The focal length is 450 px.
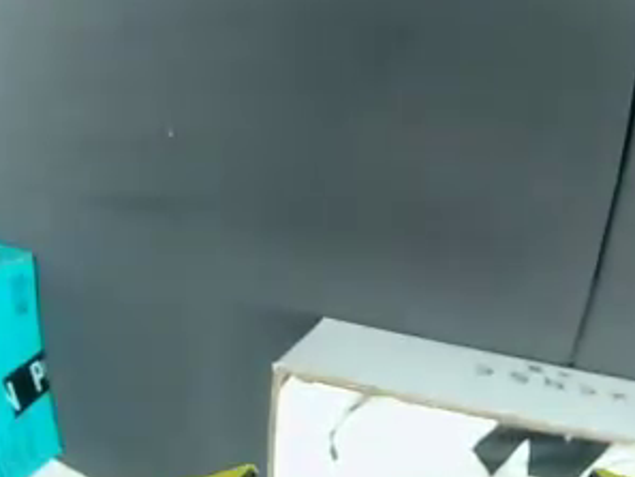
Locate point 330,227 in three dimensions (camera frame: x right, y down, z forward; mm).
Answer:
(10, -8, 358)

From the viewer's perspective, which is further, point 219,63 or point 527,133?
point 219,63

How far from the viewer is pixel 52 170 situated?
1.521 ft

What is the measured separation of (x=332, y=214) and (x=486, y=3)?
208 millimetres

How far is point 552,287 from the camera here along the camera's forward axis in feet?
1.000

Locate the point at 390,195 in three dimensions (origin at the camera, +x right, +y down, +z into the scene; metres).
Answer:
(0.054, -0.033, 0.340)

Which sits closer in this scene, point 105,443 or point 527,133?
point 527,133

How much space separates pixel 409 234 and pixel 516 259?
83 millimetres

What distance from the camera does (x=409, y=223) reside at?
337 mm

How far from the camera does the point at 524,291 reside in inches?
12.29

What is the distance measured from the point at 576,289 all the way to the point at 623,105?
15.0 cm

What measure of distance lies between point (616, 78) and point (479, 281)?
195 millimetres

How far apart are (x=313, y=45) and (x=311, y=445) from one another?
0.302m

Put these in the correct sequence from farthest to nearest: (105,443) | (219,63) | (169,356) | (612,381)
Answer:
(105,443) > (169,356) > (219,63) > (612,381)

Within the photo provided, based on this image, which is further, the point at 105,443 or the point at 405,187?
the point at 105,443

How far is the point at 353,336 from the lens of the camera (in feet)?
1.092

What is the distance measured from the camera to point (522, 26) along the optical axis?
0.963 feet

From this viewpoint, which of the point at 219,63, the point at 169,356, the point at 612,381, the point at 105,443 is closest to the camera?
the point at 612,381

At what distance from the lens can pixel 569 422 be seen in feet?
0.728

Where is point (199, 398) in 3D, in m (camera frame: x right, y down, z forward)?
(-0.124, 0.153, 0.424)

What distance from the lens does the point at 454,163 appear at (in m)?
0.322

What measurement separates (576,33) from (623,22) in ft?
0.141

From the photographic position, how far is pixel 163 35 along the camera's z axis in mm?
396
